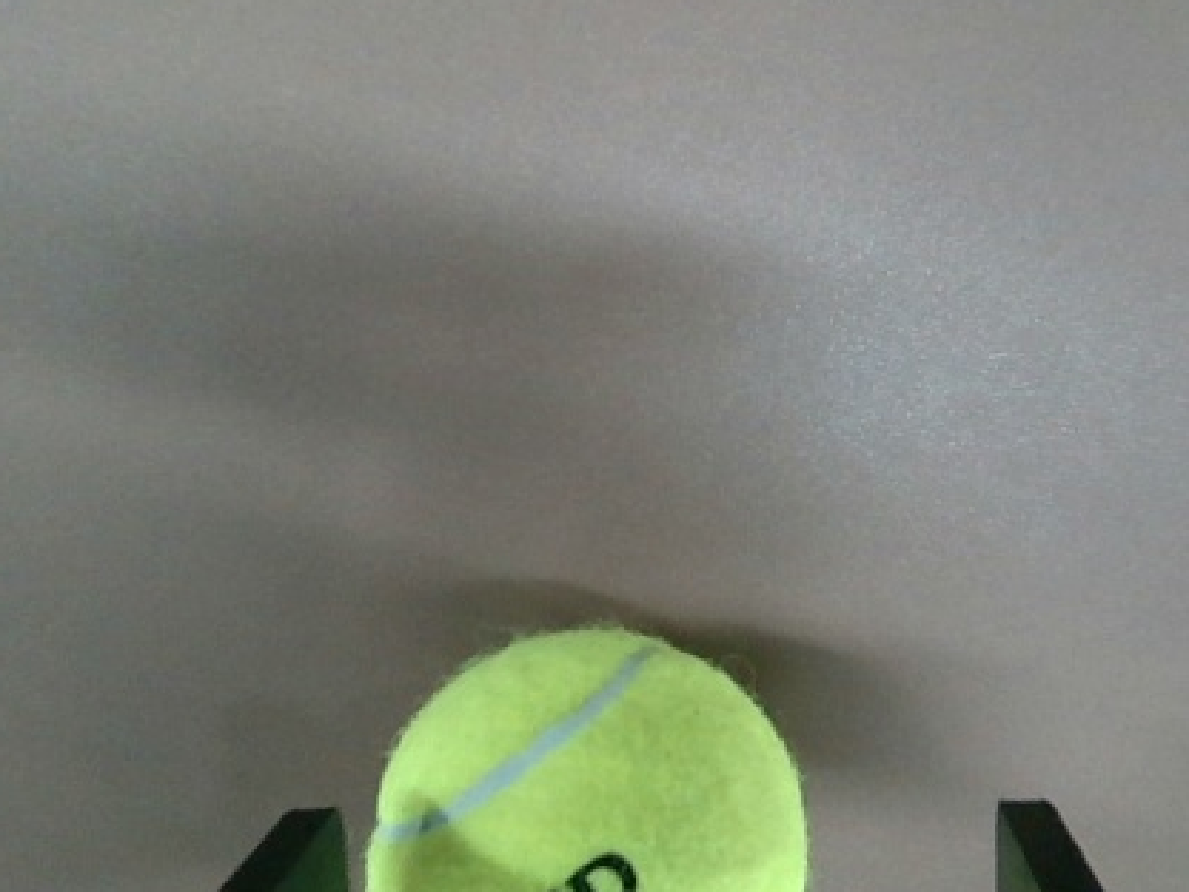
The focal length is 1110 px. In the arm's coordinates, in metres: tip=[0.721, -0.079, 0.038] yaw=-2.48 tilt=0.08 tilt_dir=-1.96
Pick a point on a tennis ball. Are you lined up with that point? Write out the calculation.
Tennis ball: at (588, 853)
Where the gripper would land: (672, 824)
Gap right in the picture: about -0.011 m
Gap up in the picture: about 0.005 m, ignoring height (the point only appears below the landing spot because of the viewpoint)
Picture right, in the arm's axes = (cos(yaw), sin(yaw)) = (cos(-2.48), sin(-2.48)) = (-0.789, -0.614)
Picture up, in the arm's axes = (-sin(yaw), cos(yaw)) = (0.614, -0.789)
Move = gap right * picture right + gap up * picture up = -0.011 * (-0.789, -0.614) + 0.005 * (0.614, -0.789) = (0.012, 0.003) m
Goal = tip + move = (0.721, -0.079) + (0.012, 0.003) = (0.733, -0.076) m
Length of the move = sqrt(0.012^2 + 0.003^2) = 0.012 m
Lined up (within 0.02 m)? 0.012 < 0.02, so yes
